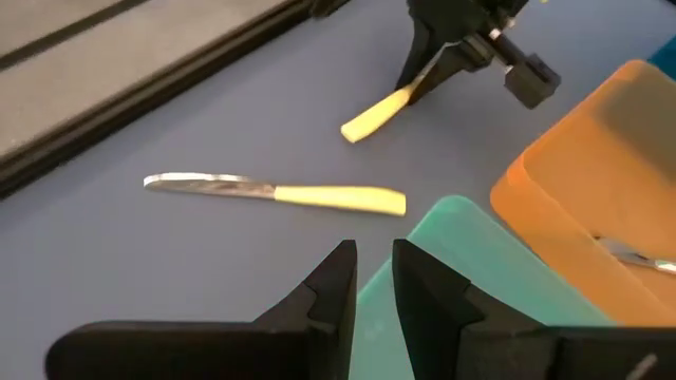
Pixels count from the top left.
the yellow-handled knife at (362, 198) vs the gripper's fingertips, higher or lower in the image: higher
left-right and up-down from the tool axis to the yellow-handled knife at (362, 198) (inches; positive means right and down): [0.3, 1.8]
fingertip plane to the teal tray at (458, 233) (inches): 5.4
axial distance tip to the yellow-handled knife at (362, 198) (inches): 6.6
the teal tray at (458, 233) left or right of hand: right
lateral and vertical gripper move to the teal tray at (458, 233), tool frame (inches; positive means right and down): [3.1, 2.4]
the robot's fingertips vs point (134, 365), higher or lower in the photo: higher
